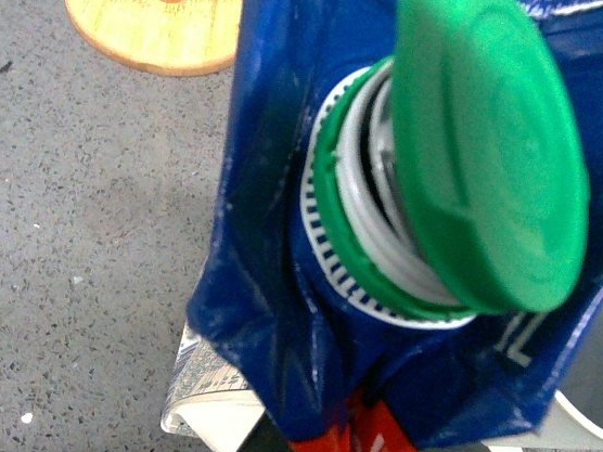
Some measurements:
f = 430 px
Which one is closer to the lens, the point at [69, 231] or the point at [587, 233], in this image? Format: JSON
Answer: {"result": "point at [587, 233]"}
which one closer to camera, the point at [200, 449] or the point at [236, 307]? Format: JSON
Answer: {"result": "point at [236, 307]"}
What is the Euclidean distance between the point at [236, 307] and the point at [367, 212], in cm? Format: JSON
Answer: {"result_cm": 2.3}
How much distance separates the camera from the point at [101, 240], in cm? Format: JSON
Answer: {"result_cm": 21.7}
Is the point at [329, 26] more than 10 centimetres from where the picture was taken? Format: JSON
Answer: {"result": false}
